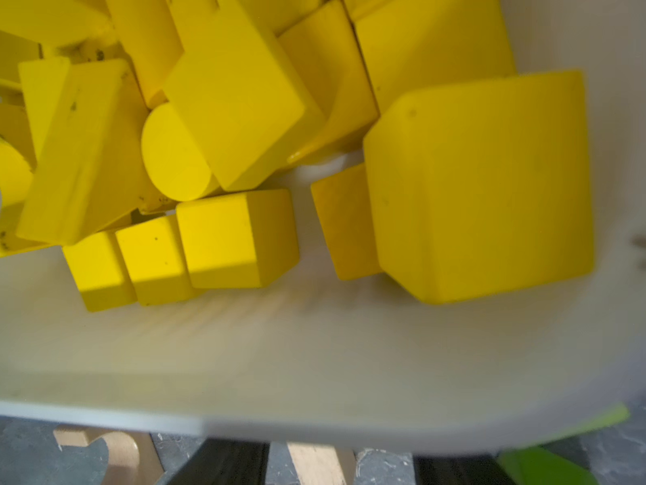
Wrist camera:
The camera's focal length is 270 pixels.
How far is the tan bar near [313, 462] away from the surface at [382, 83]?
I get 14.6 centimeters.
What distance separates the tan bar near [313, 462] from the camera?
Estimated at 12.8 centimeters.
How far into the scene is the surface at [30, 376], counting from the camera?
The surface at [30, 376] sits about 10.6 centimeters away.
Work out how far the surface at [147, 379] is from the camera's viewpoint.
8.3 centimeters or so.
